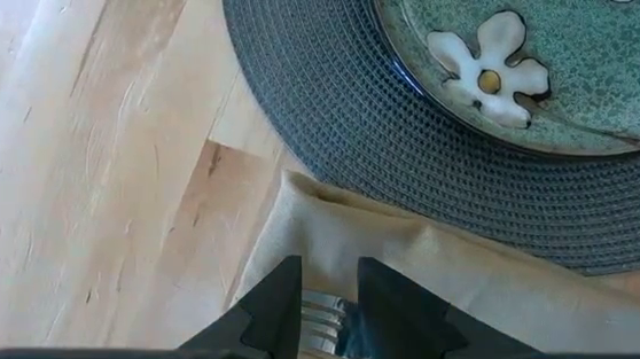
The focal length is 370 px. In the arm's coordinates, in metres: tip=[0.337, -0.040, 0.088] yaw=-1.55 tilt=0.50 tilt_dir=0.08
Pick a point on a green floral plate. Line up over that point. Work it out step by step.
Green floral plate: at (538, 69)
Where the gripper would land: (321, 271)
Error right in the image ≈ 0.124 m
Error up in the image ≈ 0.112 m
Image right, in the arm's axes = (cos(yaw), sin(yaw)) = (cos(-1.55), sin(-1.55)) = (0.021, -1.000)
Image up, in the arm's axes = (-sin(yaw), cos(yaw)) = (1.000, 0.021)
Move = error right * image right + error up * image up = 0.124 * (0.021, -1.000) + 0.112 * (1.000, 0.021) = (0.115, -0.122) m
Target = tip + move = (0.337, -0.040) + (0.115, -0.122) = (0.452, -0.162) m
Distance to move = sqrt(0.115^2 + (-0.122)^2) = 0.168 m
Lined up already (within 0.02 m)? 0.168 >= 0.02, so no
